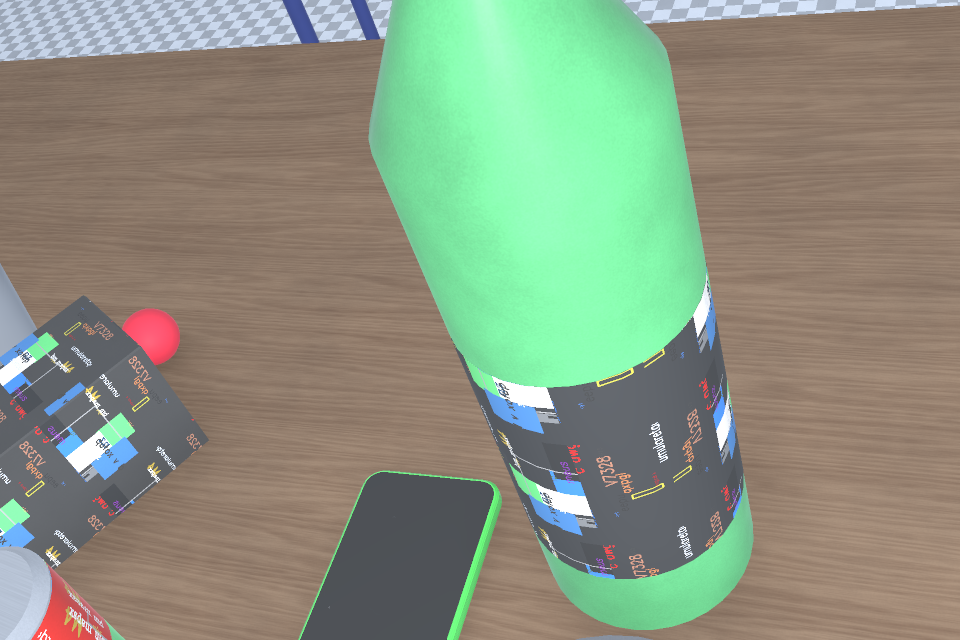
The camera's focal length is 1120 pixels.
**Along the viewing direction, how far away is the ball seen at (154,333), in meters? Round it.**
approx. 0.62 meters

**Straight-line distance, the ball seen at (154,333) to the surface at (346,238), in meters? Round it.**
approx. 0.13 meters

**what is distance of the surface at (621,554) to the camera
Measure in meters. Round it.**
approx. 0.41 meters

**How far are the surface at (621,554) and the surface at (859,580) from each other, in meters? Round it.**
approx. 0.10 meters

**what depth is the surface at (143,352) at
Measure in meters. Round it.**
approx. 0.54 meters

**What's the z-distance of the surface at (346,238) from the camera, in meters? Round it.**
approx. 0.67 meters

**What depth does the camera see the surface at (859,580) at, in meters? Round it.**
approx. 0.44 meters

